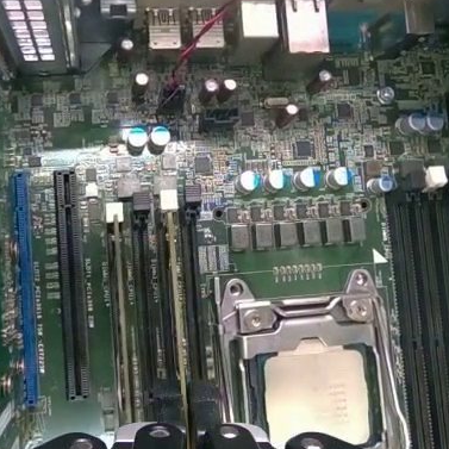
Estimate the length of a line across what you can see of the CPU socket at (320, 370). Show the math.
True size ≈ 7.4 cm
Opposite edges: (222, 377), (393, 366)
Apparent size = √((393 − 222)² + (377 − 366)²) = 171 px
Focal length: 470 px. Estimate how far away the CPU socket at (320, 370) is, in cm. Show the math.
Distance = focal length × true size / apparent size = 470 × 7.4 / 171 = 20.3 cm
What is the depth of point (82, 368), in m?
0.188
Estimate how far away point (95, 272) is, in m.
0.193
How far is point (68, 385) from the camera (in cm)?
18.6
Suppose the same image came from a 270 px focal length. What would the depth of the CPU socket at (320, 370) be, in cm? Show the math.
Distance = focal length × true size / apparent size = 270 × 7.4 / 171 = 11.7 cm
